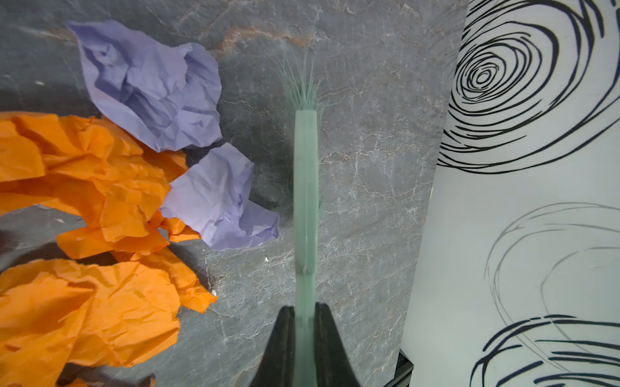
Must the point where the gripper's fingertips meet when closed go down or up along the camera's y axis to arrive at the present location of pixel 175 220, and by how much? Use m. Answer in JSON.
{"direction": "up", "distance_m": 0.033}

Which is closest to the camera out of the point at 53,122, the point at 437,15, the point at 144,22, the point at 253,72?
the point at 53,122

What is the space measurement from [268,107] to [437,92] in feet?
0.908

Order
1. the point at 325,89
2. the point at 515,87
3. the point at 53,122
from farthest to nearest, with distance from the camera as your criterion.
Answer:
the point at 515,87 > the point at 325,89 > the point at 53,122

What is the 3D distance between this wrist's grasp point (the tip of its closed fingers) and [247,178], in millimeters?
95

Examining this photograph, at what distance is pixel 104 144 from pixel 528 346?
514 millimetres

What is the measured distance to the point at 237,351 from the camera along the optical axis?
19.7cm

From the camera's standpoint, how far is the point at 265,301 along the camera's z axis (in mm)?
205

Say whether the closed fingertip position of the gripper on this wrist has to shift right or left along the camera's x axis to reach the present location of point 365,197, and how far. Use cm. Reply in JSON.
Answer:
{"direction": "right", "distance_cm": 7.7}

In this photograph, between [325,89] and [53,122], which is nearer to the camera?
[53,122]

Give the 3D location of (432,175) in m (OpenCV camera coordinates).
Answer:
(0.210, -0.026, 0.350)

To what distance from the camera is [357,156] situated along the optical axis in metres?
0.244

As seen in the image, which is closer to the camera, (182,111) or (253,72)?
(182,111)

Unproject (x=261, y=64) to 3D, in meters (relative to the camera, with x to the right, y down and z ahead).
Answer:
(-0.032, -0.092, 0.166)

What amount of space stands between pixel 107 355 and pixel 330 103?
24.5 cm

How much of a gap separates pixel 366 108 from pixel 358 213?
11.3cm

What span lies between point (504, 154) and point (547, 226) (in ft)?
0.353

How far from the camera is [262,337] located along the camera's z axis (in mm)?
210

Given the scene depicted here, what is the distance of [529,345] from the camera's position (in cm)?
30.2

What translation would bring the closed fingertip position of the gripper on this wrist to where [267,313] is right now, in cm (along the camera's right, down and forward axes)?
(-3.3, 5.9, 11.5)

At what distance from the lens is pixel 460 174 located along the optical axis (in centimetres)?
38.1

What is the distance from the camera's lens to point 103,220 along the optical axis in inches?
4.37

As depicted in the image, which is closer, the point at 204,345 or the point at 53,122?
the point at 53,122

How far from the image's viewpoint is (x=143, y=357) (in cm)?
14.7

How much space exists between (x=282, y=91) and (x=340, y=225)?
0.144 m

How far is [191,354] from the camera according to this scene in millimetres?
173

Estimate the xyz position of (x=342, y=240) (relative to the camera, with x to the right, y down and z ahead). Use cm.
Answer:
(4.6, 5.2, 25.3)
